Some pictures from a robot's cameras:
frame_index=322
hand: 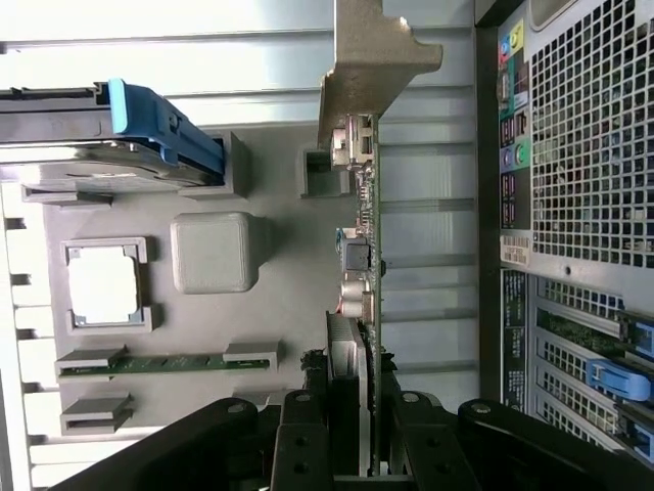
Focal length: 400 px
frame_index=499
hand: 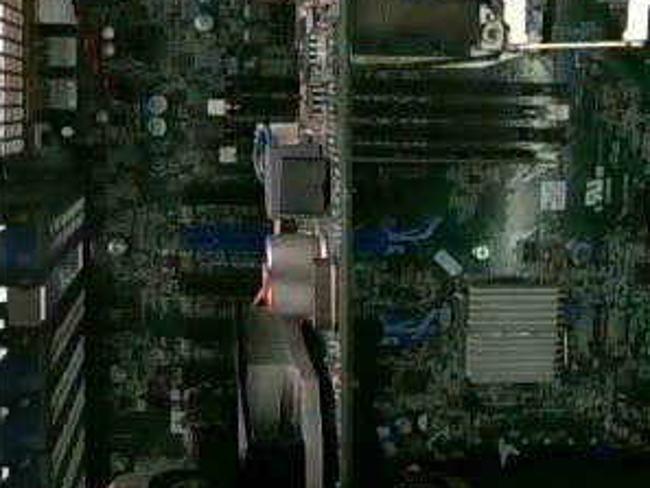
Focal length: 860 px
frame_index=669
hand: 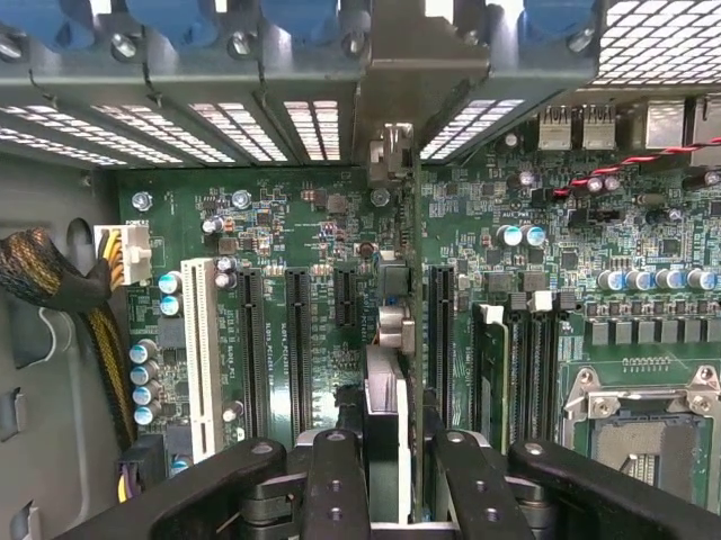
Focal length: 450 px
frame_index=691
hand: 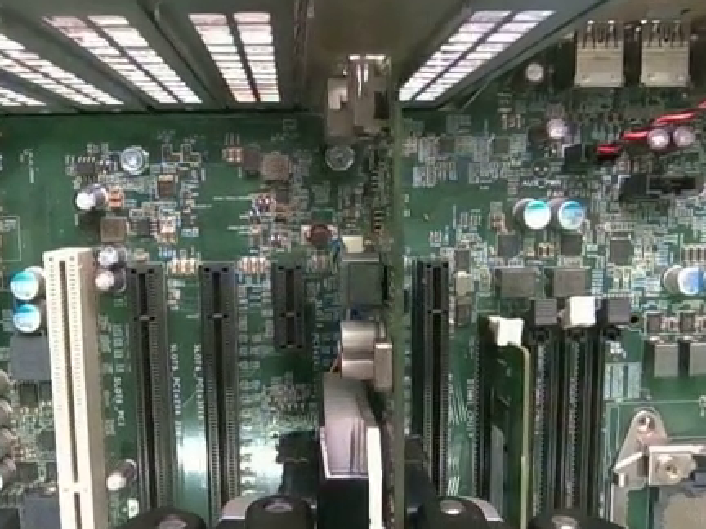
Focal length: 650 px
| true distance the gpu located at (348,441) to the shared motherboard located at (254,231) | 3.1 inches |
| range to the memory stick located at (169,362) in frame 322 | 10.7 inches |
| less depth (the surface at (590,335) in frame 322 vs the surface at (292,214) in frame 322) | the surface at (590,335) in frame 322 |
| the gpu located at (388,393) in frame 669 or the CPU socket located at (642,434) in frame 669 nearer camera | the gpu |
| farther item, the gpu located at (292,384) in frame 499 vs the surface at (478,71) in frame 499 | the surface at (478,71) in frame 499 |
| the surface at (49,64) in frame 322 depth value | 10.9 inches |
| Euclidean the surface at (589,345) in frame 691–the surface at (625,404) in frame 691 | 1.0 inches |
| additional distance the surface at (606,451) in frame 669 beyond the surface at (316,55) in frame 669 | 4.8 inches |
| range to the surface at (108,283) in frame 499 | 15.2 inches |
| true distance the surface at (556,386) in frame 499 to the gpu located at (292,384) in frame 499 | 12.3 inches |
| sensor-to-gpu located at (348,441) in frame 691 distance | 5.0 inches |
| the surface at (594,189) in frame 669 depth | 7.1 inches |
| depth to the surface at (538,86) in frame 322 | 8.7 inches |
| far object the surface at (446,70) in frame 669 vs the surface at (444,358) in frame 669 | the surface at (444,358) in frame 669 |
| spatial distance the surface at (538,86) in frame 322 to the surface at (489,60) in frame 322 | 2.2 inches |
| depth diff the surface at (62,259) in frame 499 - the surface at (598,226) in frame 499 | -3.6 inches |
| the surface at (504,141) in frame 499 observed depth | 15.6 inches |
